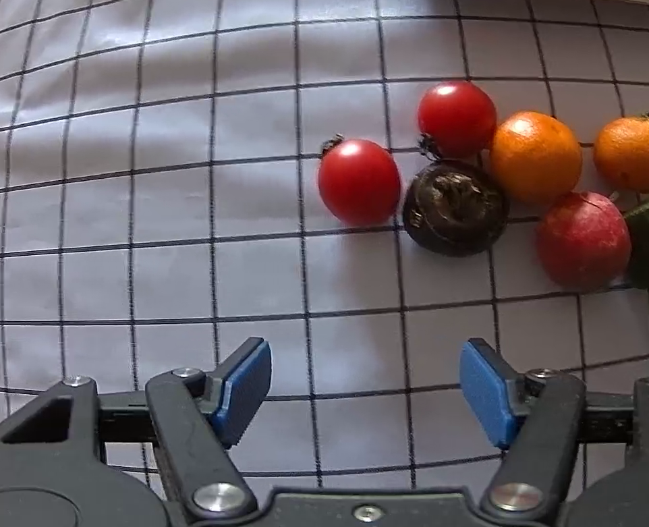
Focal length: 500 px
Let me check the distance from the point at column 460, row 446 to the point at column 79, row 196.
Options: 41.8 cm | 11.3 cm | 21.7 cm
21.7 cm
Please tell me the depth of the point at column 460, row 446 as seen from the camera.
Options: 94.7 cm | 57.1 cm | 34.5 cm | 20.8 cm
20.8 cm
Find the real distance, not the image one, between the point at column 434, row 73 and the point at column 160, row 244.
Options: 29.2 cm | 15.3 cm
15.3 cm
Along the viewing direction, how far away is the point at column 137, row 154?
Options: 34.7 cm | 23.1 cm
23.1 cm
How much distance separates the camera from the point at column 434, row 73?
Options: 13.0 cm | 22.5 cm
22.5 cm
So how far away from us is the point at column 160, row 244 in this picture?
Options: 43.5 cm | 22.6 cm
22.6 cm
